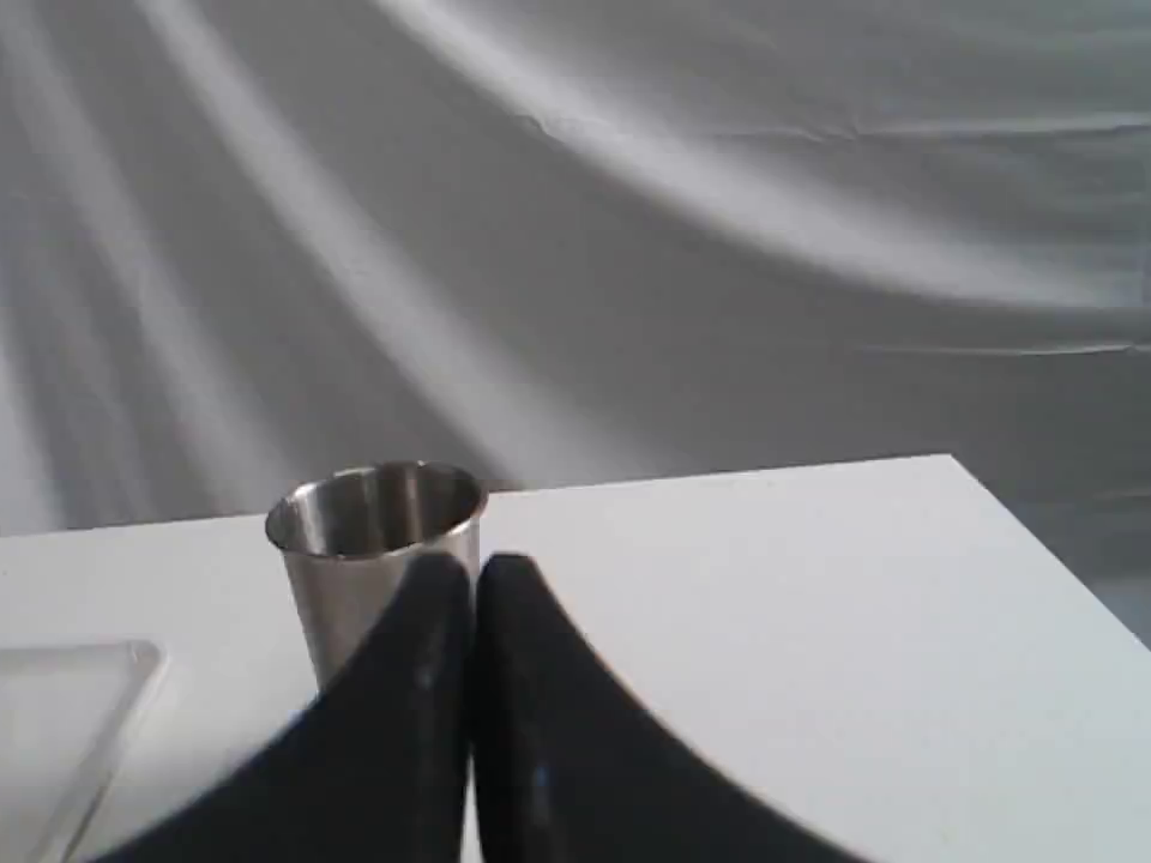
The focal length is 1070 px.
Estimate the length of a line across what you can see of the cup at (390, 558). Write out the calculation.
Physical size ≈ 7.5 cm
Edges: (293, 592), (478, 528)
Size in the image = √((478 − 293)² + (592 − 528)²) = 196 px
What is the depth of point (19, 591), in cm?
63.3
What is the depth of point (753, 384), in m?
1.01
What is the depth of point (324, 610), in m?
0.41
